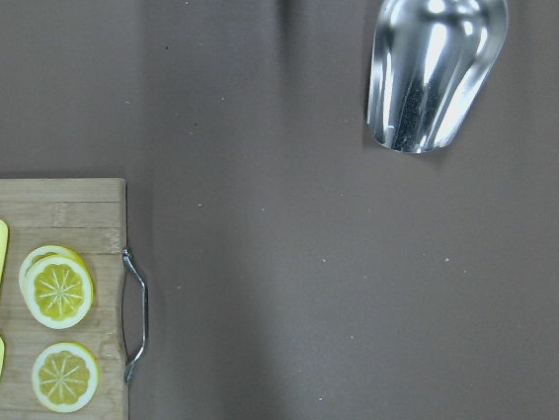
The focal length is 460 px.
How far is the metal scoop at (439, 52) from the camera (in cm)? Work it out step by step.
Physical span ~ 9.6 cm
Endpoints: (377, 20), (486, 77)
Span in the image = sqrt((486 - 377)**2 + (77 - 20)**2) = 123 px
Depth = focal length * physical span / span in the image = 460 * 9.6 / 123 = 35.9 cm
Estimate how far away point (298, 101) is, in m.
0.393
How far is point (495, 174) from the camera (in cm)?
38.1
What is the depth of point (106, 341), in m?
0.385
